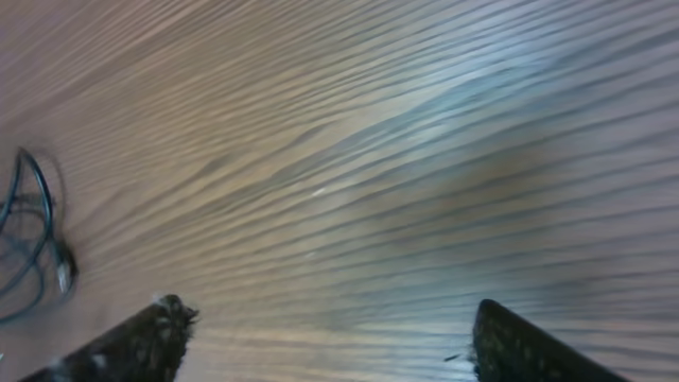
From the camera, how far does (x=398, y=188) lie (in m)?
0.183

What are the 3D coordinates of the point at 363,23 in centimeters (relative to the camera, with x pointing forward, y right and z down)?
(17.8, 1.4, -8.6)

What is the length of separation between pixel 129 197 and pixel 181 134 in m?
0.078

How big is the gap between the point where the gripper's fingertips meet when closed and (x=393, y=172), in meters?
0.103

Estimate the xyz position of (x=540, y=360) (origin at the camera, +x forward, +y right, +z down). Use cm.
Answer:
(6.5, 3.9, 3.2)

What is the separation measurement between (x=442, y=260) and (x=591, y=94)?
0.100m

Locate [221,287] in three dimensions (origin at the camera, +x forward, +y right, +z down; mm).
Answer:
(244, -82, 70)

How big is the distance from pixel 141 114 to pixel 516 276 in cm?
26.4

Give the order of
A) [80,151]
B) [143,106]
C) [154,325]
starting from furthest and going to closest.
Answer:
[80,151] → [143,106] → [154,325]

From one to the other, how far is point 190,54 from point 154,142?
0.070 metres

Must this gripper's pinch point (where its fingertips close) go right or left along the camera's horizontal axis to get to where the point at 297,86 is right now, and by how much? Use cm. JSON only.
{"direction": "left", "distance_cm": 2.2}

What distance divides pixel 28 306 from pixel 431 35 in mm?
459

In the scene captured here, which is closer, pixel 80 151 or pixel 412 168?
pixel 412 168

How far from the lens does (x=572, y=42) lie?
5.68 inches

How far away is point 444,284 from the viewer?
0.181 metres

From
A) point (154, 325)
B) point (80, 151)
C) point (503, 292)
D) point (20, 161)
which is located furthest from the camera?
point (20, 161)

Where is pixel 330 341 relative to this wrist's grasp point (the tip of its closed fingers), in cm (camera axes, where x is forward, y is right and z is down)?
(12.0, -0.4, 6.0)

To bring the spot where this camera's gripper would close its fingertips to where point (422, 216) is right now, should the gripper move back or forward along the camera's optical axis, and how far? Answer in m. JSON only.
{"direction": "forward", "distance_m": 0.085}

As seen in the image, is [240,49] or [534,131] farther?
[240,49]

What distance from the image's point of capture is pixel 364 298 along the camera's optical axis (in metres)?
0.201

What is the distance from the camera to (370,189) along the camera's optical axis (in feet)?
0.622

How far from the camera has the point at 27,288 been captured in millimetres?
352

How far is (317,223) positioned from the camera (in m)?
0.206

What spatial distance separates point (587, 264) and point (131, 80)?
30.3 cm

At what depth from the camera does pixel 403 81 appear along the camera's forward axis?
0.174 meters

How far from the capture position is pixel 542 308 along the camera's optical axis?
16.4 centimetres

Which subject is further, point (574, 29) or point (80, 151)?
point (80, 151)
